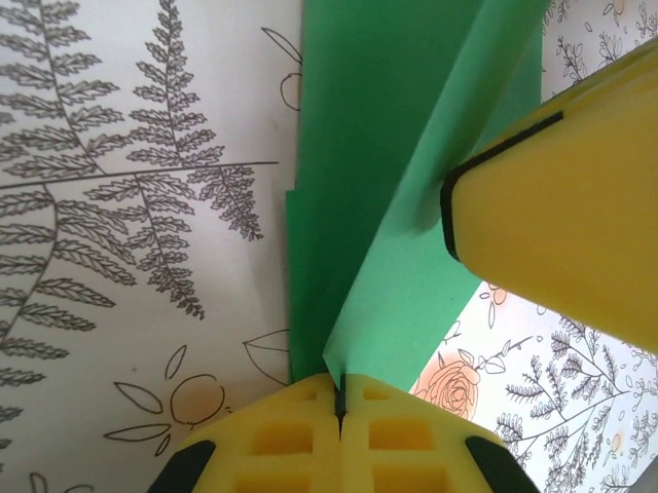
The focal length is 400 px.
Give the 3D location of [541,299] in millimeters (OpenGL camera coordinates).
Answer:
(28, -7, -53)

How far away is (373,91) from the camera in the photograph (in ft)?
0.296

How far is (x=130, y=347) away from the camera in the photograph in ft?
0.234

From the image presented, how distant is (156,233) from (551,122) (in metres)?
0.068

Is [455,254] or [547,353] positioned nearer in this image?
[455,254]

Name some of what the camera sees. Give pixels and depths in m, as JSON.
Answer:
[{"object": "sheet", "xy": [380, 154], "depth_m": 0.091}]

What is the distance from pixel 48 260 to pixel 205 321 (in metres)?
0.028

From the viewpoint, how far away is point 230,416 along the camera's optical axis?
7.0 centimetres

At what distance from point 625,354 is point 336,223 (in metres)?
0.189

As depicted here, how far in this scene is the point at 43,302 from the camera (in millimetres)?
64

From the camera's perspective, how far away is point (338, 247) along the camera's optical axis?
0.091 m

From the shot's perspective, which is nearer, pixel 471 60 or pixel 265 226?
pixel 471 60

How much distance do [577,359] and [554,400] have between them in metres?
0.021

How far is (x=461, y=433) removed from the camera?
6.3 cm

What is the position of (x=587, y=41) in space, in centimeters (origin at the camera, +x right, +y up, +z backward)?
(9.7, 7.9, -15.1)

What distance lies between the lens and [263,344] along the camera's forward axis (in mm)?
86

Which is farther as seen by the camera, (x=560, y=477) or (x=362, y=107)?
(x=560, y=477)

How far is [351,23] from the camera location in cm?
8.9
